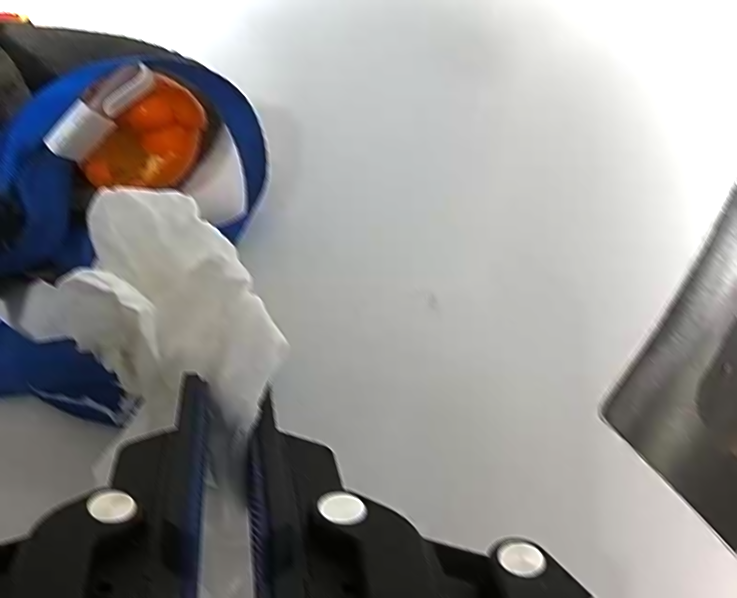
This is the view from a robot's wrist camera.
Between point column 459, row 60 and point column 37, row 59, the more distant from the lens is point column 459, row 60.
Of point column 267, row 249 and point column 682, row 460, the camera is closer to point column 682, row 460.
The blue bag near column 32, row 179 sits 0.146 m from the camera.
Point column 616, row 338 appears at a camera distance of 0.158 m.
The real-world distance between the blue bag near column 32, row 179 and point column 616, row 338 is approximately 0.179 m.
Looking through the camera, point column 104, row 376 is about 0.139 m away.
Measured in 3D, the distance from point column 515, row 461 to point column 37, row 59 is 0.186 m.
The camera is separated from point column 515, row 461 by 0.141 m.
